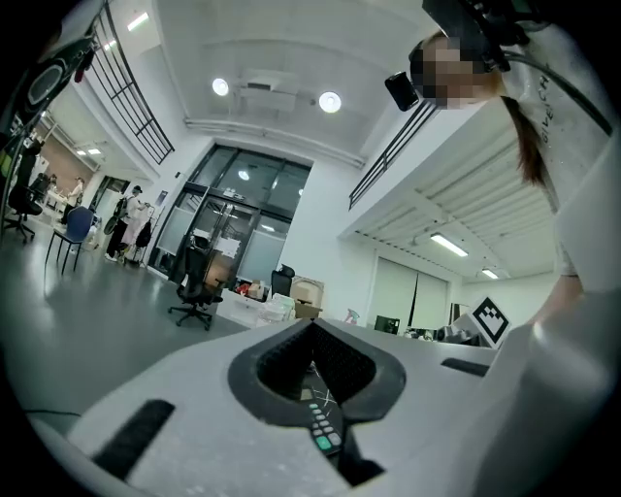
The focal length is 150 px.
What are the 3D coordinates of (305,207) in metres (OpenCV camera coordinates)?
(-0.134, -0.999, 3.536)

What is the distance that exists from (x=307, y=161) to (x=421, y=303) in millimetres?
5728

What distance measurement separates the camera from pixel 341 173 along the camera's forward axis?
3945mm

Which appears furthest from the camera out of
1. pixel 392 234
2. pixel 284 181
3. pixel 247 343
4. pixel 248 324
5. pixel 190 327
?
pixel 284 181

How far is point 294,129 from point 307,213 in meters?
2.54

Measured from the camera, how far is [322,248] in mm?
3424

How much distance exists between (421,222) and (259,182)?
4.10 metres

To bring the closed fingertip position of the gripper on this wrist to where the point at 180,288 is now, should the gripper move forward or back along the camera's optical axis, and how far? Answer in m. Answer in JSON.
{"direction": "forward", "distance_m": 1.370}

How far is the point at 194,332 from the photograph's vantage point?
4.589ft

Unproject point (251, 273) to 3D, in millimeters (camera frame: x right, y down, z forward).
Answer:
(-1383, 603, 3286)

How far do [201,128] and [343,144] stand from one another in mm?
4590

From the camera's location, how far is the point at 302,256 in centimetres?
329.4

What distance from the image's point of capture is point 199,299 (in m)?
1.55

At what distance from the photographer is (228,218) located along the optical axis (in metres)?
3.46

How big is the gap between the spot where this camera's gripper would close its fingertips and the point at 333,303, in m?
3.39

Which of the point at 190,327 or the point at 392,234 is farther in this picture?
the point at 392,234

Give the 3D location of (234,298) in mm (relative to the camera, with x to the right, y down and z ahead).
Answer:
(-1417, 947, 2470)

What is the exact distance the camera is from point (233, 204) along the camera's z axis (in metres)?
3.56

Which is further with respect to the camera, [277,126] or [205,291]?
[277,126]

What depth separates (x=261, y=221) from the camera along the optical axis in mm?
3595

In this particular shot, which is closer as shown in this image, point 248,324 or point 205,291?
point 205,291

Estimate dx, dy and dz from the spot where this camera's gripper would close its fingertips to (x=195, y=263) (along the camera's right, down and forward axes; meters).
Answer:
(-1.483, 0.151, 1.485)

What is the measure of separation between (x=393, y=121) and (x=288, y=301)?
13.453ft

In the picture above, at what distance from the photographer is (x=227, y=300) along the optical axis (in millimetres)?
2430

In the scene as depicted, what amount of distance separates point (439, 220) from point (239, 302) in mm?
3837

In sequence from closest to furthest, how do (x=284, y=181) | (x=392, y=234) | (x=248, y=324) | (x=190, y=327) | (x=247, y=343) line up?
(x=247, y=343), (x=190, y=327), (x=248, y=324), (x=392, y=234), (x=284, y=181)

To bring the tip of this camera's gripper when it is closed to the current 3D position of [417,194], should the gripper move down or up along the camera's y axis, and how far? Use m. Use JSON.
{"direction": "up", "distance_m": 0.874}
